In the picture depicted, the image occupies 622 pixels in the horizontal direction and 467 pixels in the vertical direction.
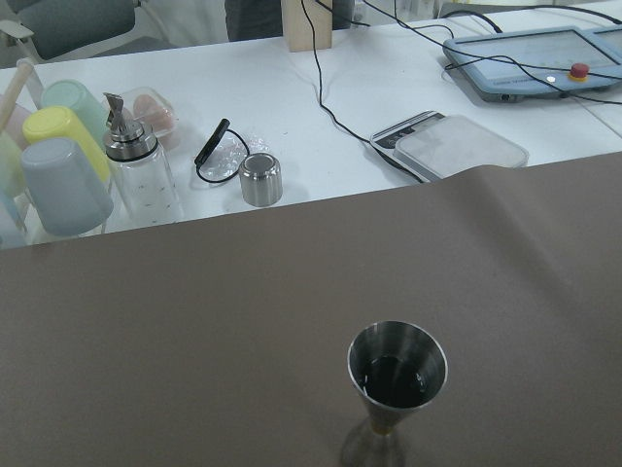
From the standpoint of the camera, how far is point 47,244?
438 millimetres

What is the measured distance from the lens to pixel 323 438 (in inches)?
11.98

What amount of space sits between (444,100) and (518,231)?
457 mm

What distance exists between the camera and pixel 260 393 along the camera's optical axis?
32.8 cm

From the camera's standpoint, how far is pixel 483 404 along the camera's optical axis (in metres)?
0.319

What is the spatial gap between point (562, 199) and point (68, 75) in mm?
930

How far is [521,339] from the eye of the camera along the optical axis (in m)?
0.354

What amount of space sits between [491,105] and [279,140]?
387mm

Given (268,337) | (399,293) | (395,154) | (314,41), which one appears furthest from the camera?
(314,41)

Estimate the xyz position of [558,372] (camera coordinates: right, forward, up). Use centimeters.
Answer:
(18.3, 33.4, -10.1)

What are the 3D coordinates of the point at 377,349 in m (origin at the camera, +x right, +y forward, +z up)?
(0.035, 0.239, -0.060)

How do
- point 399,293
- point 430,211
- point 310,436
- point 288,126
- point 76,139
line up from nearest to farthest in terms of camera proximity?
1. point 310,436
2. point 399,293
3. point 430,211
4. point 76,139
5. point 288,126

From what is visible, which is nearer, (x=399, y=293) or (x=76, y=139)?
(x=399, y=293)

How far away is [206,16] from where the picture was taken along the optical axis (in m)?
2.103

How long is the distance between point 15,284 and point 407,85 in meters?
0.726

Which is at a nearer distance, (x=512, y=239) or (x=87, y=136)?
(x=512, y=239)

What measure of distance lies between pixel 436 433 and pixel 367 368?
0.108m

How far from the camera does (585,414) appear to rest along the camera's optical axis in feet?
1.019

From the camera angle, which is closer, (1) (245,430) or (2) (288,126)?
(1) (245,430)

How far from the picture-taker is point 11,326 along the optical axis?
37.4 cm

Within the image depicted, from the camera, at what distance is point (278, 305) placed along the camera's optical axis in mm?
384

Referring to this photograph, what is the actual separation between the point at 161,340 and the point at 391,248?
0.217 metres

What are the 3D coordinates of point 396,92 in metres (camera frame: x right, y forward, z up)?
(0.158, 0.847, 0.268)
